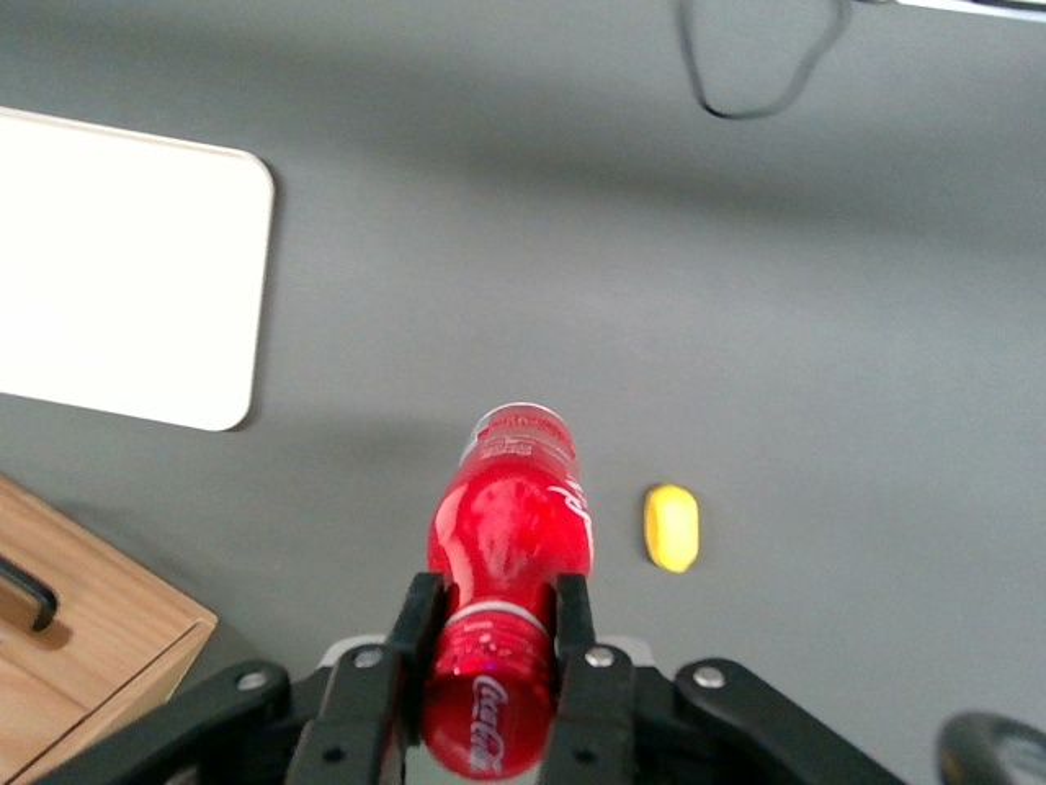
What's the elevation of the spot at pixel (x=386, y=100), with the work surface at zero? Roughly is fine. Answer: 0 inches
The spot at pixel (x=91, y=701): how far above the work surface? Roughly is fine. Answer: 6 inches
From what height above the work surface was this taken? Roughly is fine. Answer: 24 inches
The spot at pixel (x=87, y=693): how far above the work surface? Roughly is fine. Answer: 6 inches
